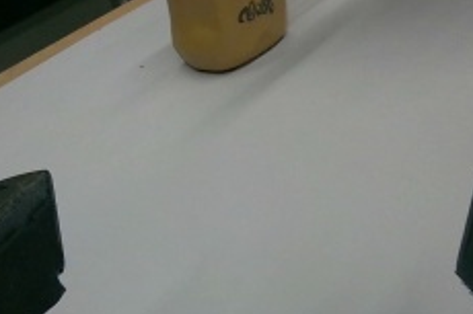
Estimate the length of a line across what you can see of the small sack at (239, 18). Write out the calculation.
True span ≈ 7.7 cm
Endpoints: (171, 18), (284, 18)
Apparent span = 284 - 171 = 113 px
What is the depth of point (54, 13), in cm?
162.6
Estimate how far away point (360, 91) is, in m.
0.252
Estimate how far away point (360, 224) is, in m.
0.181
